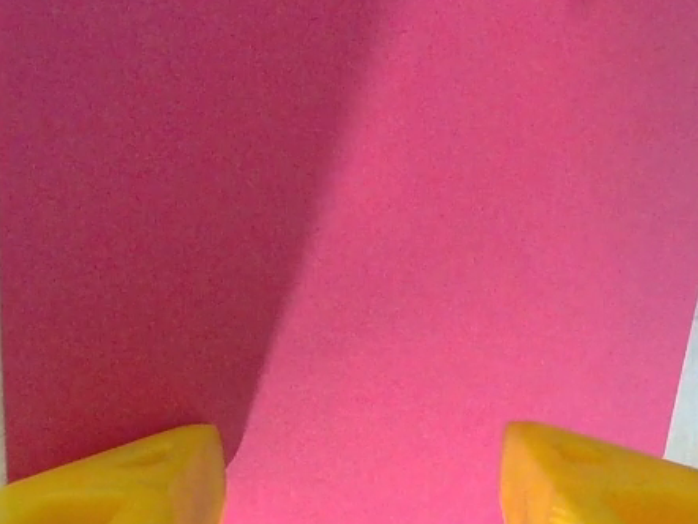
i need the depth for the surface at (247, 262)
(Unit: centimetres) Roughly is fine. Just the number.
9
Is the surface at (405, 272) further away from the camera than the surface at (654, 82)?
No.
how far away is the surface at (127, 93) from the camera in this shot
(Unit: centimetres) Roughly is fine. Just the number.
7
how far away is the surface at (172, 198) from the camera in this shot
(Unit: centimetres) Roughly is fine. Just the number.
8
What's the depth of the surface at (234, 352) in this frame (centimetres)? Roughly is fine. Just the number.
9
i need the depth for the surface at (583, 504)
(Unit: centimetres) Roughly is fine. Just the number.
7
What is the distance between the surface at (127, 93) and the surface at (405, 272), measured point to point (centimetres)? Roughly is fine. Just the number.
6
